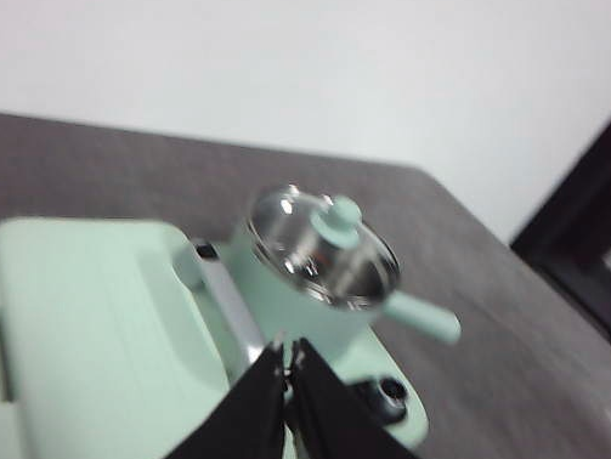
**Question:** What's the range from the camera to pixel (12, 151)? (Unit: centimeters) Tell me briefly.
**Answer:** The depth is 63.4 centimeters.

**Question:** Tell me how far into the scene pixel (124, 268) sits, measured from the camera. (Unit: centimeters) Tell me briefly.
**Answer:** Looks like 44.2 centimeters.

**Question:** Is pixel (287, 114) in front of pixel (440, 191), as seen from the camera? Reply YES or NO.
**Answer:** YES

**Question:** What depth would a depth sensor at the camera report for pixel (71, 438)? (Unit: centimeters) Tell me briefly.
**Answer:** The depth is 31.8 centimeters.

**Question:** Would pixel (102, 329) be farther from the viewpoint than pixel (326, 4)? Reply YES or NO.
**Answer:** NO

